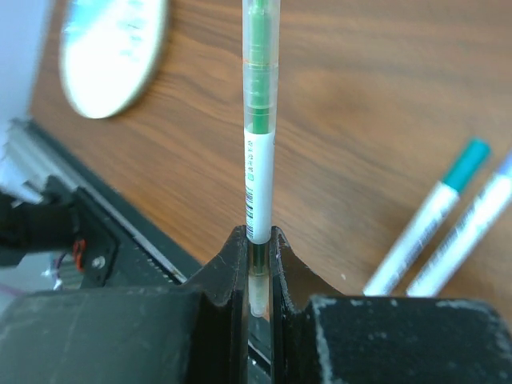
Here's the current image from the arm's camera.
[request] If the purple-capped pen at (491,202) were turned to face the thin green-marked pen at (260,19), would it be facing to the right or left in the photo?
[reply] left
[request] Suppose the purple-capped pen at (491,202) gets flicked horizontally so it leaves the picture as soon as possible. Does it go right or left?
[reply] right
[request] Which of the thin green-marked pen at (260,19) or the purple-capped pen at (491,202) could a straight wire from the camera reach using the shorter length?
[reply] the thin green-marked pen
[request] With a depth crop keeping only points closer than some threshold, which of the thin green-marked pen at (260,19) or the purple-capped pen at (491,202) could be kept while the other is removed?
[reply] the thin green-marked pen
